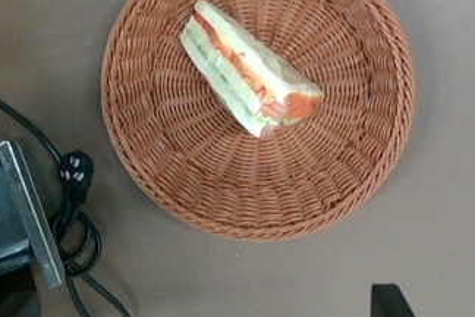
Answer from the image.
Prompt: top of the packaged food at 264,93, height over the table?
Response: Its top is 12.4 cm up.

